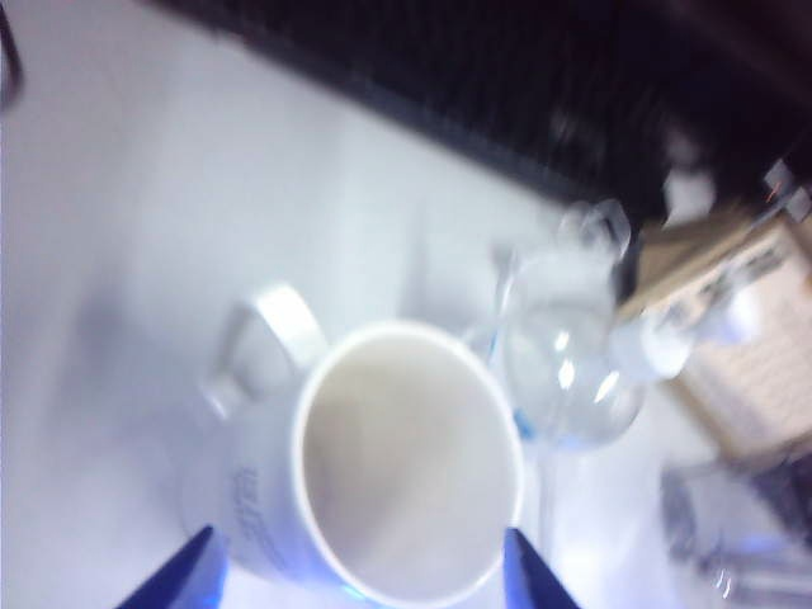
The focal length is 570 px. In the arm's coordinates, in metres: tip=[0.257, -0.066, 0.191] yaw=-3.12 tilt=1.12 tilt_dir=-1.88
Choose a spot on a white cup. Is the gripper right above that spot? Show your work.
White cup: pixel (415, 501)
Where the gripper would land: (134, 583)
Error right in the picture ~ 0.071 m
Error up in the picture ~ 0.026 m
Picture right, in the arm's axes = (cos(yaw), sin(yaw)) = (cos(-3.12), sin(-3.12)) = (-1.000, -0.022)
Picture up, in the arm's axes = (-sin(yaw), cos(yaw)) = (0.022, -1.000)
Move = error right * picture right + error up * picture up = 0.071 * (-1.000, -0.022) + 0.026 * (0.022, -1.000) = (-0.070, -0.028) m
Goal = tip + move = (0.257, -0.066) + (-0.070, -0.028) = (0.187, -0.094) m
Distance to move = sqrt((-0.070)**2 + (-0.028)**2) = 0.075 m
Lined up (within 0.02 m)? 0.075 >= 0.02, so no
